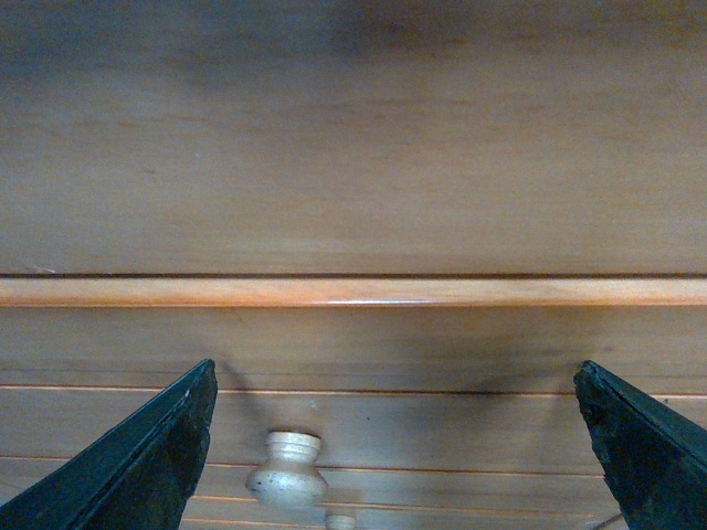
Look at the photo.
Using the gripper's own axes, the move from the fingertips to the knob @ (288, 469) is 0.026 m left, 0.042 m down and 0.004 m forward.
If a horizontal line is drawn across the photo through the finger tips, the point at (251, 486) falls below it.
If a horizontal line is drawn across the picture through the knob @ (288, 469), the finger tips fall above it.
